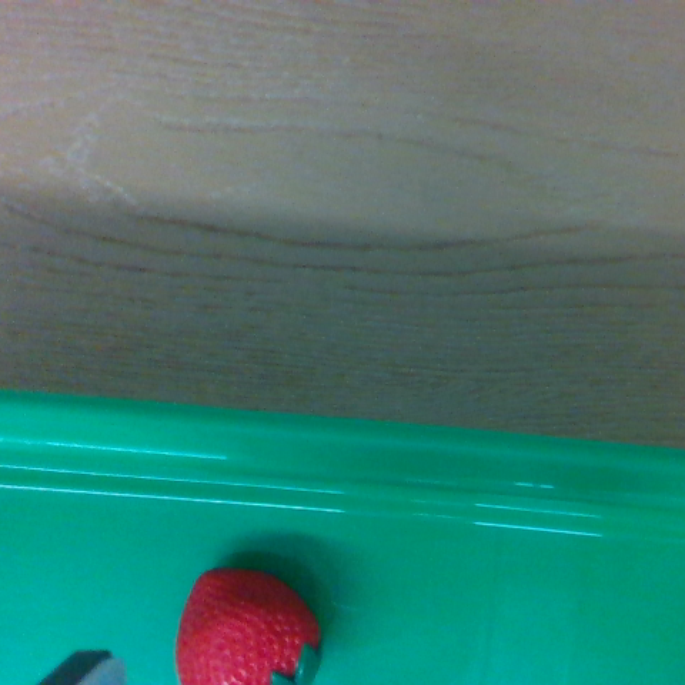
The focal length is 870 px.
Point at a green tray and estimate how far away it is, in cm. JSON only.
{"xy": [458, 557], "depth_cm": 31.0}
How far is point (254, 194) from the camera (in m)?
0.319
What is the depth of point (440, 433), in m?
0.188
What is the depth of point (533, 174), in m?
0.321
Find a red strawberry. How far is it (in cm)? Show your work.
Location: (246, 628)
Opposite edges: (180, 626), (317, 626)
Size in pixels = 317 - 180 = 137 px
True size ≈ 4.3 cm
Distance from the camera = focal length · true size / size in pixels = 870 · 4.3 / 137 = 27.3 cm
